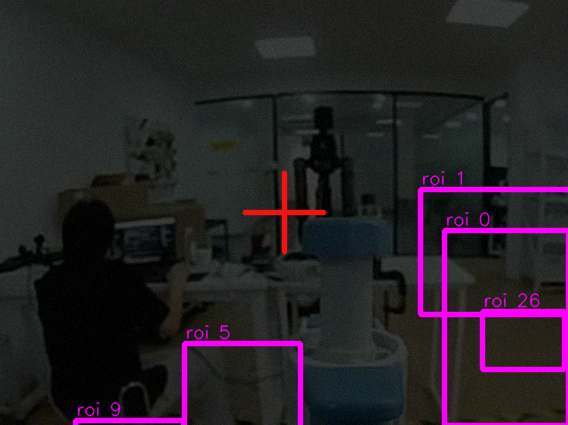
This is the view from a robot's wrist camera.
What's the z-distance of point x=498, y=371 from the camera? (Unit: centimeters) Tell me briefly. 215 cm from the camera.
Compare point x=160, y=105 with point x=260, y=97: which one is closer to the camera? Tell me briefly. Closer: point x=160, y=105
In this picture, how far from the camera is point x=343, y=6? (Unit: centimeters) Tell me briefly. I'd estimate 340 cm.
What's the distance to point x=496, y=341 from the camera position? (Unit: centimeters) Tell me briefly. About 260 cm from the camera.
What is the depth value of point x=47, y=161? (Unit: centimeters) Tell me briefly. It's about 279 cm away.
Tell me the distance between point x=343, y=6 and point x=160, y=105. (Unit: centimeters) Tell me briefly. Roughly 236 cm in a straight line.
